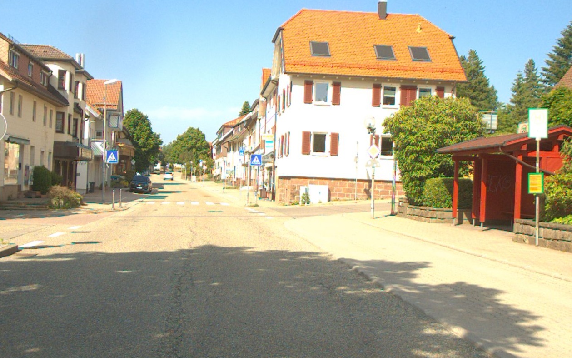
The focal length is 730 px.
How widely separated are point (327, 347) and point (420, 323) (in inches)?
69.5

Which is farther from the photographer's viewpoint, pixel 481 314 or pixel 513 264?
pixel 513 264

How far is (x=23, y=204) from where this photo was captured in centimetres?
3559

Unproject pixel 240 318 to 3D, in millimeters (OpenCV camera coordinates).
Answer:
(-514, 1493, 8210)

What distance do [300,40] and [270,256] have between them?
32.2 meters

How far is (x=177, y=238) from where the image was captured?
734 inches

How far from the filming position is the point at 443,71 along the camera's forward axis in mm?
44231

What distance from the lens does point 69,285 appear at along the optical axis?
33.9ft

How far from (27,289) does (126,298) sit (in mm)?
1561

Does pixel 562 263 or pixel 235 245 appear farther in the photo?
pixel 235 245

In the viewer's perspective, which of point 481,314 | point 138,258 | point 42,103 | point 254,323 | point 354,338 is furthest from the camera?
point 42,103

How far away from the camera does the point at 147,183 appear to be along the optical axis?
70181mm

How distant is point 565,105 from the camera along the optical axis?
27163 millimetres

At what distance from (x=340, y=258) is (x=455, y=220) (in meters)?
12.4

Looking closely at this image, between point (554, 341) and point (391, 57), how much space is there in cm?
3840

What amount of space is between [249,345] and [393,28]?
42.6 meters

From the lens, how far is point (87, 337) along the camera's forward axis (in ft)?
23.1

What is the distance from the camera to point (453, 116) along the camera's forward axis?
28.6 m

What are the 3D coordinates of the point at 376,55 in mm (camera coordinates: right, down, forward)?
(5445, -7086, 44851)

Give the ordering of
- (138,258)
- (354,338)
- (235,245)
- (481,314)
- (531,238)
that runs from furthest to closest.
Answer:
1. (531,238)
2. (235,245)
3. (138,258)
4. (481,314)
5. (354,338)

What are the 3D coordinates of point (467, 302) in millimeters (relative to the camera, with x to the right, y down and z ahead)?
(2375, 1541, 9809)

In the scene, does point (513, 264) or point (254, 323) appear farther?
point (513, 264)

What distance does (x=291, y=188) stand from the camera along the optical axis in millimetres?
43404
